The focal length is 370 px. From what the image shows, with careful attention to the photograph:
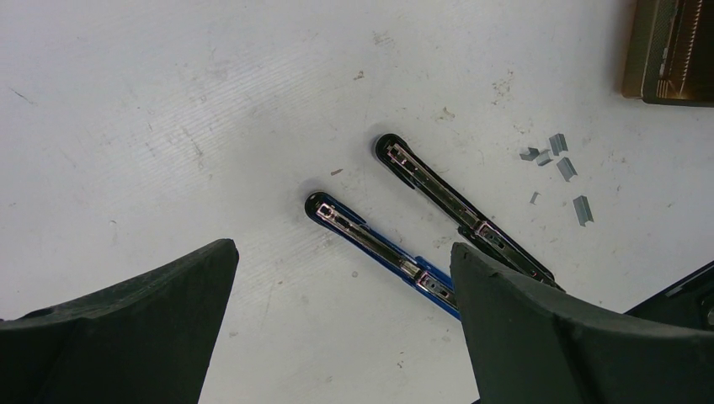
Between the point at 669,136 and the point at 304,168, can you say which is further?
the point at 669,136

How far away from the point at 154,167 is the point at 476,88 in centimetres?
31.4

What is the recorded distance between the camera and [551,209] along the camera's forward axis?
42.2 centimetres

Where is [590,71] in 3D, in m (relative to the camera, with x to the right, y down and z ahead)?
(0.258, -0.147, 0.393)

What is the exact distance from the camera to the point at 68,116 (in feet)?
0.96

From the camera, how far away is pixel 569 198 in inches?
16.72

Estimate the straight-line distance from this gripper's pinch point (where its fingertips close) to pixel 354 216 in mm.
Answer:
194

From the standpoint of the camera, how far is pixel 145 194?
319 millimetres

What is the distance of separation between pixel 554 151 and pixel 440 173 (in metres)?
0.14

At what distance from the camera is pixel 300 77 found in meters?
0.33

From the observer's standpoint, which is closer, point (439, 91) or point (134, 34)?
point (134, 34)

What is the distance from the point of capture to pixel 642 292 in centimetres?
48.8

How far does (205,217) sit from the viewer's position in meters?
0.34

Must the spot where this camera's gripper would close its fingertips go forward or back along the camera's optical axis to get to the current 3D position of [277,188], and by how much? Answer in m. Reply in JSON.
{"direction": "forward", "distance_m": 0.195}

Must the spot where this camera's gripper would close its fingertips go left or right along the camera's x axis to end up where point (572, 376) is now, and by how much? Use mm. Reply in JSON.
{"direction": "right", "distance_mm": 45}

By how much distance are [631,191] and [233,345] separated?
19.55 inches

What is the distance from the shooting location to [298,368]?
39.4cm

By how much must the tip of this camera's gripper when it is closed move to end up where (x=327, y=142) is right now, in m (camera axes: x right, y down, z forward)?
(-0.020, -0.077, 0.196)

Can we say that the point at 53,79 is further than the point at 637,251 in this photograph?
No

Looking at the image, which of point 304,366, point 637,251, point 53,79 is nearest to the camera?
point 53,79

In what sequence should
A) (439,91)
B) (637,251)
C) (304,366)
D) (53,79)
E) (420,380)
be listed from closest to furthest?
1. (53,79)
2. (439,91)
3. (304,366)
4. (420,380)
5. (637,251)

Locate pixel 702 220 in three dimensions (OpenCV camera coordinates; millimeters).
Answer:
(466, 18, 482)

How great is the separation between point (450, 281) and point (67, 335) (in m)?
0.37

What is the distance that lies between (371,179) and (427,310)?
168mm

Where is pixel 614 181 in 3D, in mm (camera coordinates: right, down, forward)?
(313, -30, 434)

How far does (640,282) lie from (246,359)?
20.10 inches

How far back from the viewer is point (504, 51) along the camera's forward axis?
1.200 feet
